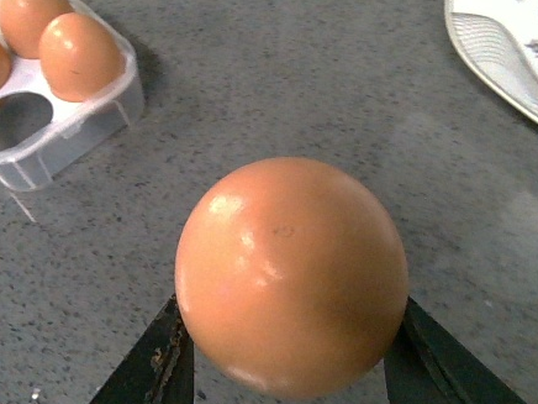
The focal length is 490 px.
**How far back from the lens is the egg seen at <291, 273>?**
Estimated at 2.9 in.

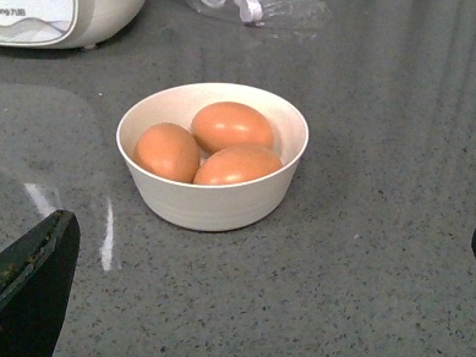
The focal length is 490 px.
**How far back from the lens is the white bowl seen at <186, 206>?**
Estimated at 10.7 in.

